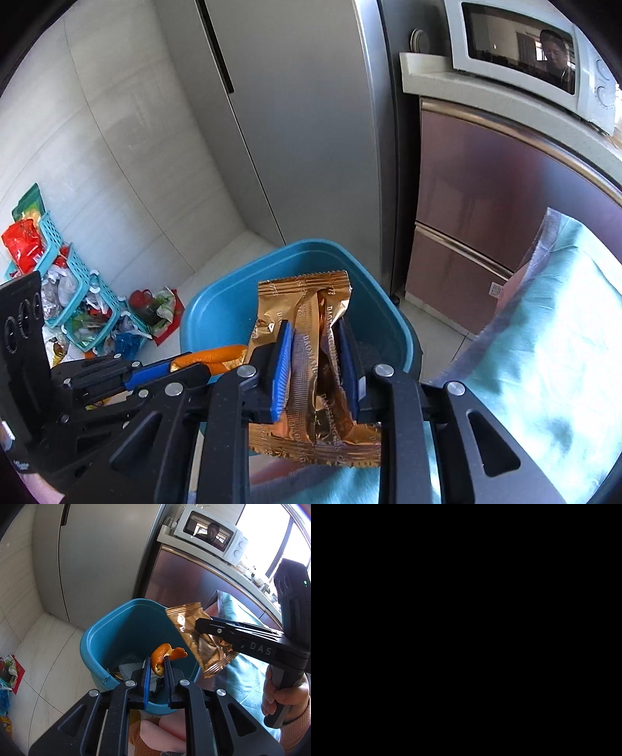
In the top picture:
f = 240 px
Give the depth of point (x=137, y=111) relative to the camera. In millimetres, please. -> 634 millimetres.
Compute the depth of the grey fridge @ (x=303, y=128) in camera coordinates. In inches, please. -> 19.2 inches.
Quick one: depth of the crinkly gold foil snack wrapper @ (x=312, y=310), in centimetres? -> 12.7 centimetres.
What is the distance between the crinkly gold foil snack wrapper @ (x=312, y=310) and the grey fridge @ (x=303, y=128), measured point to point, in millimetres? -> 502 millimetres.
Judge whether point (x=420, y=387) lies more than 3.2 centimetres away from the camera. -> Yes.
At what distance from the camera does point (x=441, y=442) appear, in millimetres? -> 52 millimetres.
